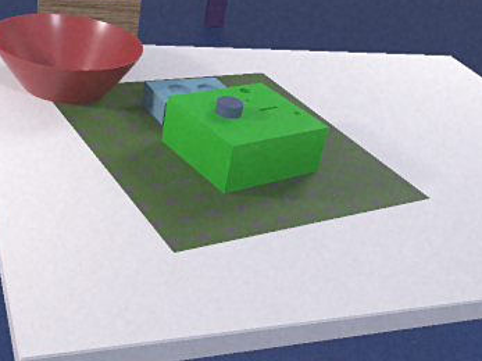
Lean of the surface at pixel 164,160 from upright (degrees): 90°
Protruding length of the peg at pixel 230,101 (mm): 15 millimeters
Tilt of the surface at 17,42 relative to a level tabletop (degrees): 57°
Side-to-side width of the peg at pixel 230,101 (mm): 35 millimeters
